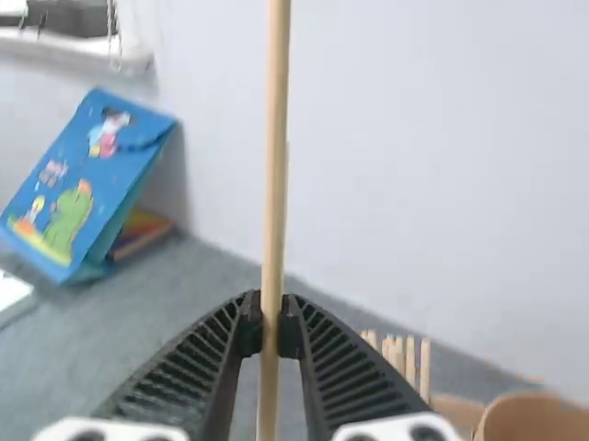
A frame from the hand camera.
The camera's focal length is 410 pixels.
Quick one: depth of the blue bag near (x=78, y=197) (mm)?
Depth: 545 mm.
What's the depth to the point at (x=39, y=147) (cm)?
About 69.6 cm.
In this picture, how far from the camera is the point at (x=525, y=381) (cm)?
44.2 cm, roughly.
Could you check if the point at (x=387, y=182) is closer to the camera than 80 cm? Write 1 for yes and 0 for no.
1
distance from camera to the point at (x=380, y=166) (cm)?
47.5 cm, roughly.
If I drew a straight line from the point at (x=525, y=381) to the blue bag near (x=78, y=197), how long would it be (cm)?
roughly 57.5 cm
